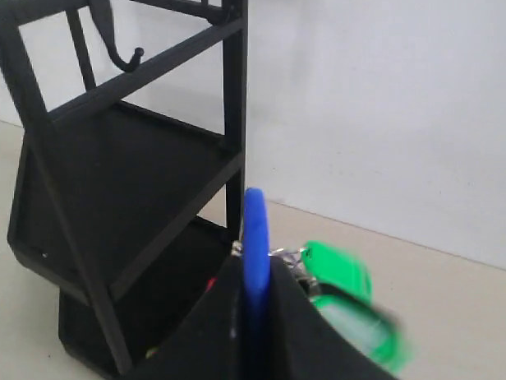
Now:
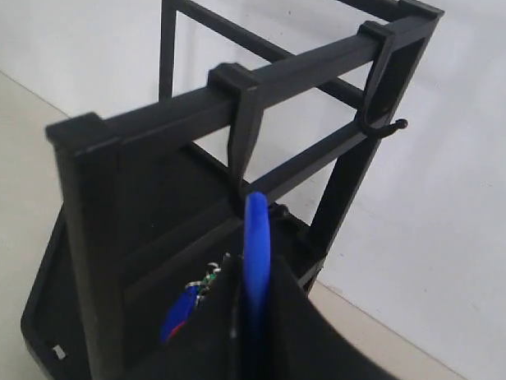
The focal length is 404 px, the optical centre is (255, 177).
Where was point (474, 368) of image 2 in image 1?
[395, 227]
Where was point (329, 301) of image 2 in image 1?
[275, 211]
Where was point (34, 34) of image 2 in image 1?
out of view
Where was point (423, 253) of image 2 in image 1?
[329, 143]
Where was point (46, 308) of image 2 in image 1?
[25, 226]
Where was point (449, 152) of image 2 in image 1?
[319, 52]
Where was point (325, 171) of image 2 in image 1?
hidden
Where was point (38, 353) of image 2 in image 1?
[26, 253]
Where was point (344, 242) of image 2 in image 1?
[272, 156]
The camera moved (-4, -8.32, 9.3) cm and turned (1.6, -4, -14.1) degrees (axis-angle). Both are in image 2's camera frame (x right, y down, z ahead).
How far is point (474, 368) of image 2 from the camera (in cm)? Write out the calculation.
Same point in image 1: (395, 227)
Lens distortion: small
Without the rotation = (395, 227) rotated by (-1.6, 4, 14.1) degrees = (409, 277)
Disparity in y = 277 - 368 = -91 px
Pixels from centre = 277 - 177 = 100 px
Depth = (focal length × move down - pixels from centre × move ahead) / disparity = (404 × (-8.32) - 100 × 9.3) / (-91) = (-3361.28 - 930) / (-91) = -4291.28 / (-91) = 47.2 cm
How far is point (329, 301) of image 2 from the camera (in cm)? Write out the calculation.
Same point in image 1: (275, 211)
Lens distortion: small
Without the rotation = (275, 211) rotated by (-1.6, 4, 14.1) degrees = (293, 230)
Disparity in y = 230 - 301 = -71 px
Pixels from centre = 230 - 177 = 53 px
Depth = (focal length × move down - pixels from centre × move ahead) / disparity = (404 × (-8.32) - 53 × 9.3) / (-71) = (-3361.28 - 492.9) / (-71) = -3854.18 / (-71) = 54.3 cm
